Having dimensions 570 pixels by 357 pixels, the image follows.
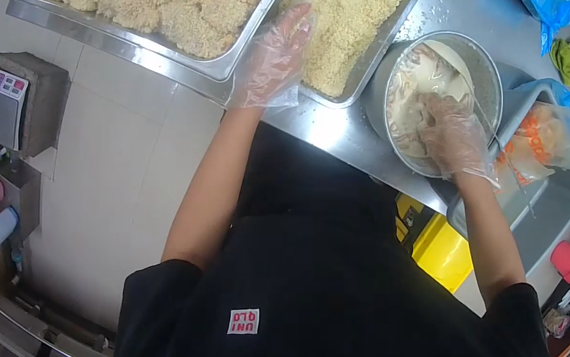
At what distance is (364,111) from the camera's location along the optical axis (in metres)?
0.51

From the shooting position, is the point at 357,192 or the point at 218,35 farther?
the point at 357,192

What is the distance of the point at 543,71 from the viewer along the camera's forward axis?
1.631 ft

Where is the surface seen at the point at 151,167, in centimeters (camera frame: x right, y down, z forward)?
(-72.6, -6.4, 147.1)

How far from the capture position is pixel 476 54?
1.229 ft

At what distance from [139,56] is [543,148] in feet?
2.66

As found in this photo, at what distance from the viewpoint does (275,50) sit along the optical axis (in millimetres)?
349

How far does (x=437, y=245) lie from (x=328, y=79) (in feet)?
2.99

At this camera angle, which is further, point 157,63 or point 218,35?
point 157,63

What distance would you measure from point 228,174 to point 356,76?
273 millimetres

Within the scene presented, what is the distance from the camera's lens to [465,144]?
1.177 ft

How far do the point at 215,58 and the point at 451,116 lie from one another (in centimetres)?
34.7

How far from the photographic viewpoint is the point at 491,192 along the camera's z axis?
34.5cm

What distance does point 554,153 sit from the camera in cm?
42.8

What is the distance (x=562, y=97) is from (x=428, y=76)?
33.4 cm

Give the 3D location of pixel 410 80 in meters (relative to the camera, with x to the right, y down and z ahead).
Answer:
(0.205, -0.166, 0.436)

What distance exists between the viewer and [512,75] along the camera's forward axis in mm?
507

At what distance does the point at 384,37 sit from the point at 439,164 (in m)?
0.23

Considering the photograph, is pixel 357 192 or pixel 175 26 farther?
pixel 357 192

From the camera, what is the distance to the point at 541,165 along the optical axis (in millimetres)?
449

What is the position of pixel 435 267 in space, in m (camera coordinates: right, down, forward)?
(0.618, 0.372, 1.066)
